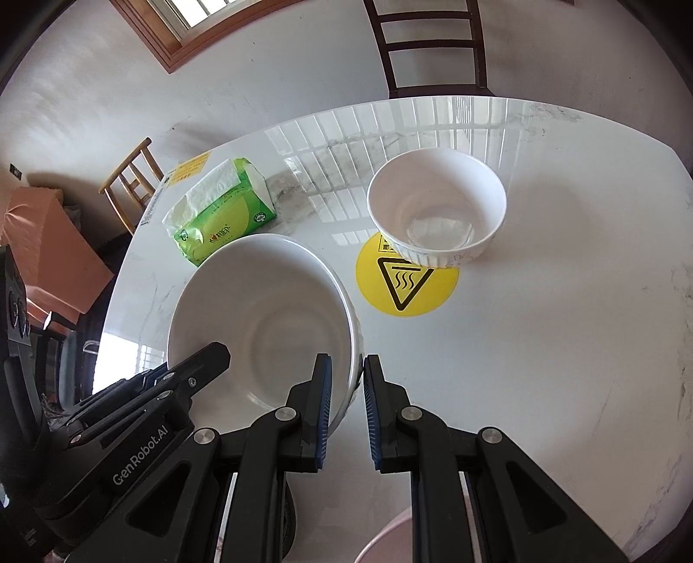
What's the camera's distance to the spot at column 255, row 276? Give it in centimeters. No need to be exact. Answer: Seen from the camera, the spot at column 255, row 276 lies at a depth of 16 cm.
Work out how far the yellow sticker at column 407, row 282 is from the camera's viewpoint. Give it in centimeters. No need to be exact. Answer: Seen from the camera, the yellow sticker at column 407, row 282 lies at a depth of 24 cm.
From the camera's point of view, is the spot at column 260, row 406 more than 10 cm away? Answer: yes
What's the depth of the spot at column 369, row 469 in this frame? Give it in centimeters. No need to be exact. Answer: From where the picture was taken, the spot at column 369, row 469 is about 19 cm away.
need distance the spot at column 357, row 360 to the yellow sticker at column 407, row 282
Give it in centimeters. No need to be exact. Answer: Taking depth into account, the spot at column 357, row 360 and the yellow sticker at column 407, row 282 are 14 cm apart.
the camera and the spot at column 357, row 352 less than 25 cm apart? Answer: yes
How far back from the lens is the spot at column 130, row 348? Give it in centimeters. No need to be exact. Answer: The spot at column 130, row 348 appears at a camera distance of 34 cm.
